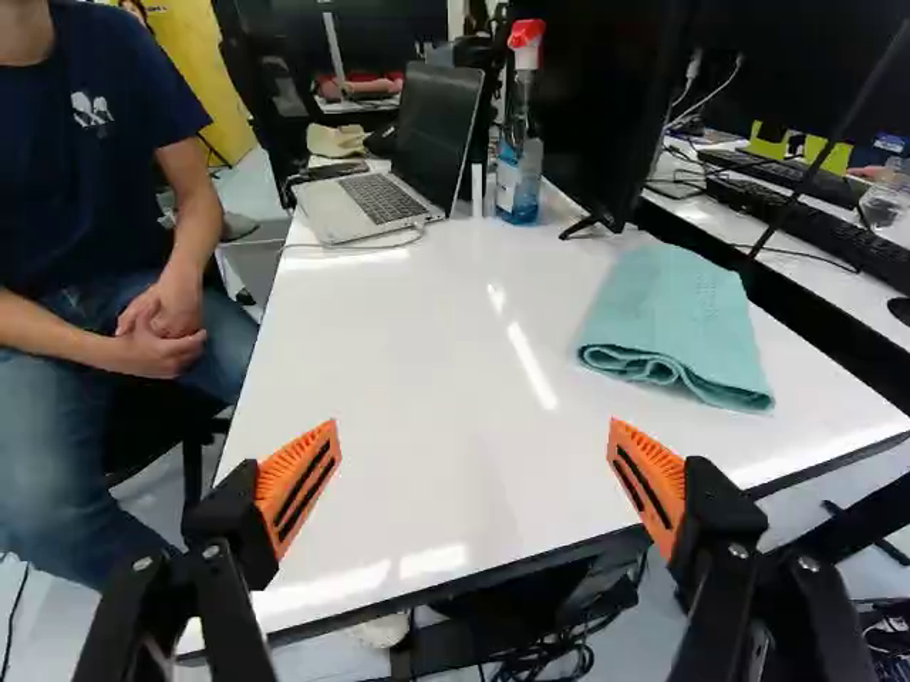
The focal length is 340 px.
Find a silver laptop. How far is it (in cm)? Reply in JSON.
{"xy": [354, 205], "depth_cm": 64.9}
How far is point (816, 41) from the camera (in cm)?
46.0
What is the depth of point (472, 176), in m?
0.588
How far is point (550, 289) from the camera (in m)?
0.454
